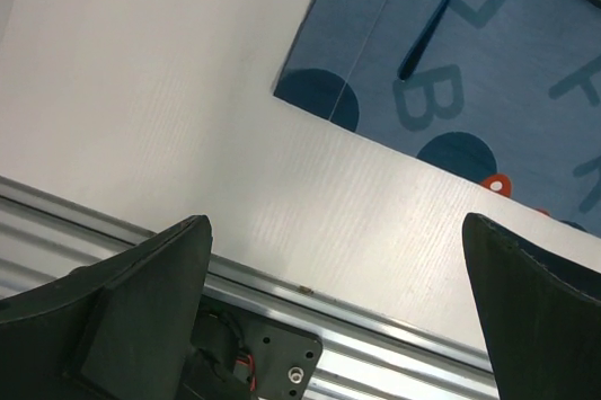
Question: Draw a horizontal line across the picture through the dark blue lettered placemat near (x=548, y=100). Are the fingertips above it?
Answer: No.

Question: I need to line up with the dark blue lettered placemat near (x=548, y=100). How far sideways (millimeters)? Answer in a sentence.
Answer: The sideways correction needed to align the end effector with the dark blue lettered placemat near (x=548, y=100) is 175mm right.

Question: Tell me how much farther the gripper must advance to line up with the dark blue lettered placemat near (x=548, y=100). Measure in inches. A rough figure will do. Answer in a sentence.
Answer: The along-axis distance from the fingertips to the dark blue lettered placemat near (x=548, y=100) works out to 8in.

